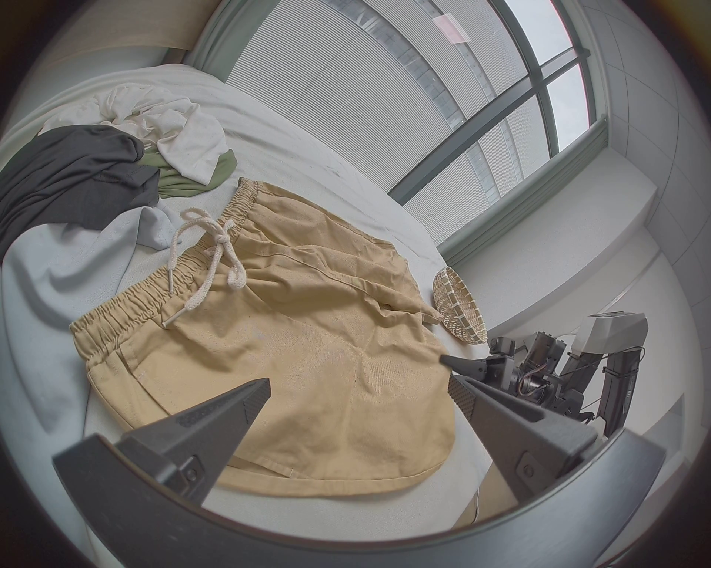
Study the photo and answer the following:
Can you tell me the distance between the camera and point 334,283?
9.36 inches

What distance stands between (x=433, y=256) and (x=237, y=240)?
106.0 centimetres

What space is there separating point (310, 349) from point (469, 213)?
6.240 ft

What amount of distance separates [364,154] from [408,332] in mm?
1248

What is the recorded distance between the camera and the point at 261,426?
11.1 centimetres

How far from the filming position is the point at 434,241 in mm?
1735

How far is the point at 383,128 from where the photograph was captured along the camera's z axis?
100.2 centimetres

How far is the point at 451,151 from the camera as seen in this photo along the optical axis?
107.4cm

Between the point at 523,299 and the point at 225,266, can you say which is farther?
the point at 523,299

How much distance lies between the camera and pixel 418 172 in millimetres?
1249

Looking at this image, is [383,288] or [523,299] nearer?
[383,288]

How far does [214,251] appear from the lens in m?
0.165

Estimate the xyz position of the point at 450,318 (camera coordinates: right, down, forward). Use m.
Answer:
(0.261, 0.093, 0.491)

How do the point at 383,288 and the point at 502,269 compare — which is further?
the point at 502,269

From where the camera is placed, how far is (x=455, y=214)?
5.050ft

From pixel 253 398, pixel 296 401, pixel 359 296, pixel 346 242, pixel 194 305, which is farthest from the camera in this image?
pixel 346 242

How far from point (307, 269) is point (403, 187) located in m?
1.375

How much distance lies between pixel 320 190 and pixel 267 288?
1.169 feet

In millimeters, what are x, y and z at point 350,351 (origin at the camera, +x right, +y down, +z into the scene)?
(-6, 83, 231)

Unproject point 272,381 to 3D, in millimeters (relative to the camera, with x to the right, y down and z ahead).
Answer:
(-71, 84, 147)

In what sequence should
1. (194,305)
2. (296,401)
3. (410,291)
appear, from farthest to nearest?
1. (410,291)
2. (296,401)
3. (194,305)

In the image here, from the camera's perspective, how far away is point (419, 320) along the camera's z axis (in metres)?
0.319

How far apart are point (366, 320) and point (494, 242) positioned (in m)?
2.060
